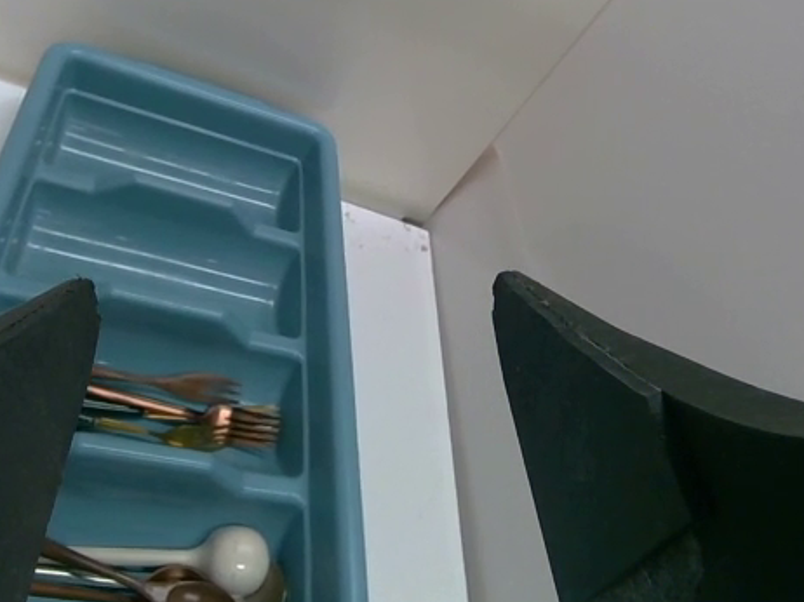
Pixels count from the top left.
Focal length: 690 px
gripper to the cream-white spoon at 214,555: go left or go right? left
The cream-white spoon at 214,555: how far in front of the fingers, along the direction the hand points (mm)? around 31 mm
